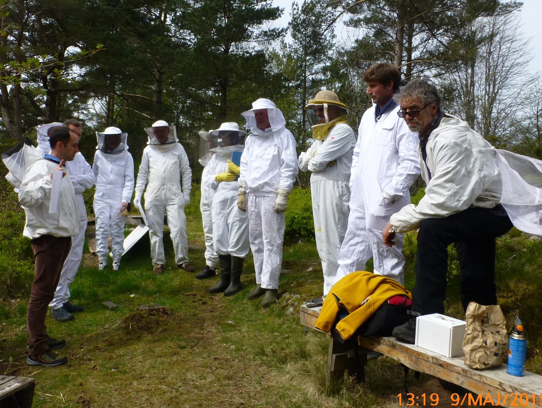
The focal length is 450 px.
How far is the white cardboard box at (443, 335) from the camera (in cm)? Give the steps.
Edge pixels: (415, 334), (464, 334)
Physical size ≈ 28.6 cm
Size in pixels = 464 - 415 = 49 px
Distance = focal length · physical size / size in pixels = 450 · 28.6 / 49 = 262.7 cm
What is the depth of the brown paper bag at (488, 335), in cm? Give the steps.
Edge pixels: (483, 305), (483, 368)
Physical size ≈ 34.6 cm
Size in pixels = 368 - 305 = 63 px
Distance = focal length · physical size / size in pixels = 450 · 34.6 / 63 = 247.1 cm
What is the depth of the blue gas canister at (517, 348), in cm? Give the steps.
Edge pixels: (517, 313), (513, 375)
Physical size ≈ 32.3 cm
Size in pixels = √((517 - 513)² + (375 - 313)²) = 62 px
Distance = focal length · physical size / size in pixels = 450 · 32.3 / 62 = 234.4 cm
